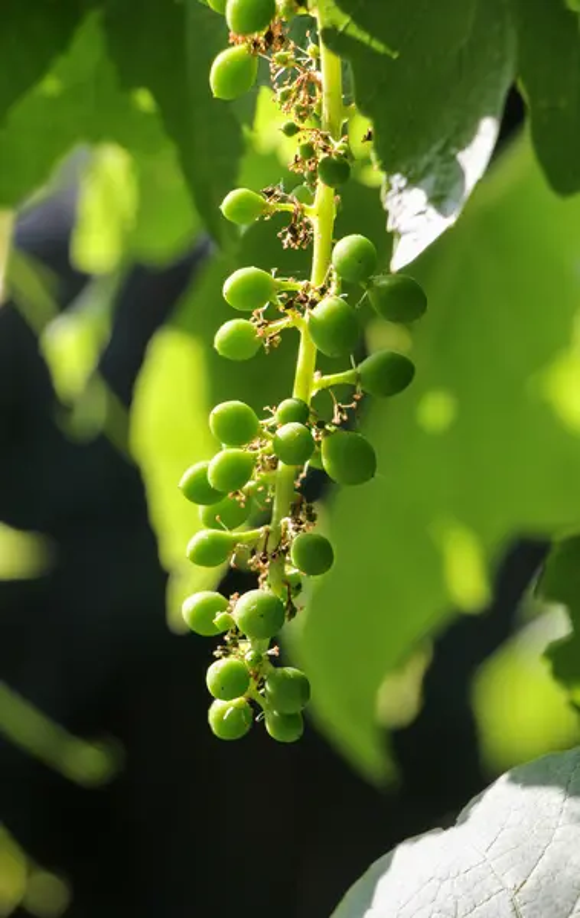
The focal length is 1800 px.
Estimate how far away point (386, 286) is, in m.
0.267
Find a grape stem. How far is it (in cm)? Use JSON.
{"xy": [319, 274], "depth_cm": 27.8}
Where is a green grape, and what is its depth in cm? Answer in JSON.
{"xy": [334, 326], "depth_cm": 26.4}
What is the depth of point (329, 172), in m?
0.271
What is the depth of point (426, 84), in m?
0.286
